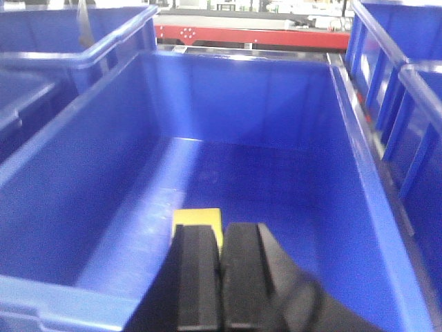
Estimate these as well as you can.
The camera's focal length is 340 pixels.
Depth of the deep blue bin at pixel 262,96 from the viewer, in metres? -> 0.588
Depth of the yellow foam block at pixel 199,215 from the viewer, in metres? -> 0.422
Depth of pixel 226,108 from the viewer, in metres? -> 0.613
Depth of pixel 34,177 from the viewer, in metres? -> 0.337
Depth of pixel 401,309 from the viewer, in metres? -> 0.207
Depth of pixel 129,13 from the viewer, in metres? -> 0.764
